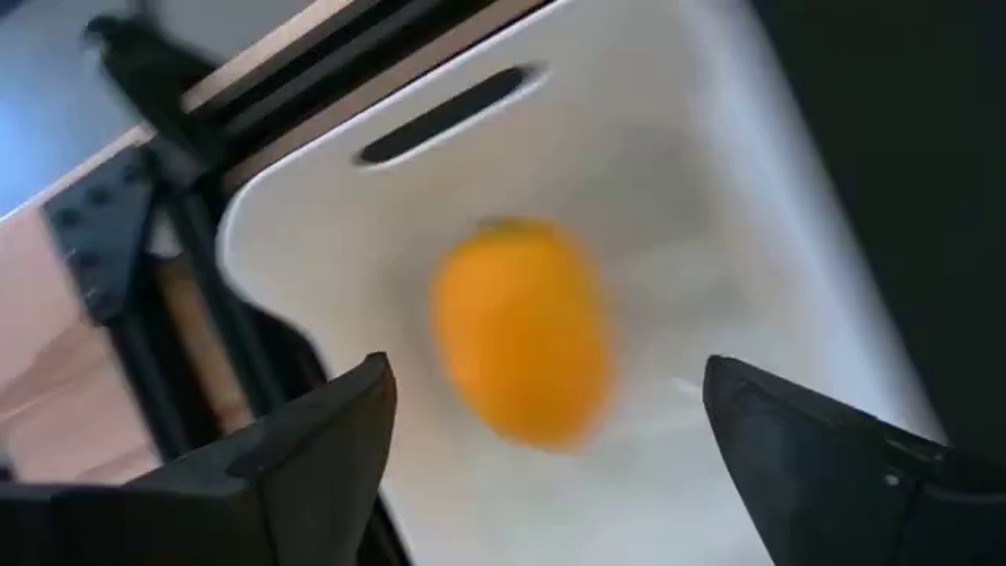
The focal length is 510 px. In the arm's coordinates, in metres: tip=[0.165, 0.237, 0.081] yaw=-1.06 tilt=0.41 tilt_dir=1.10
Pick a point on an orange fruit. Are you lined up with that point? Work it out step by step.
Orange fruit: at (522, 332)
Where the gripper would land: (581, 345)
Offset right in the image ≈ -0.018 m
Offset up in the image ≈ 0.004 m
Image right, in the arm's axes = (cos(yaw), sin(yaw)) = (cos(-1.06), sin(-1.06)) = (0.489, -0.872)
Image up, in the arm's axes = (-sin(yaw), cos(yaw)) = (0.872, 0.489)
Move = offset right * image right + offset up * image up = -0.018 * (0.489, -0.872) + 0.004 * (0.872, 0.489) = (-0.005, 0.018) m
Goal = tip + move = (0.165, 0.237) + (-0.005, 0.018) = (0.160, 0.255) m
Length of the move = sqrt((-0.005)^2 + 0.018^2) = 0.019 m
Lined up (within 0.02 m)? 0.019 < 0.02, so yes
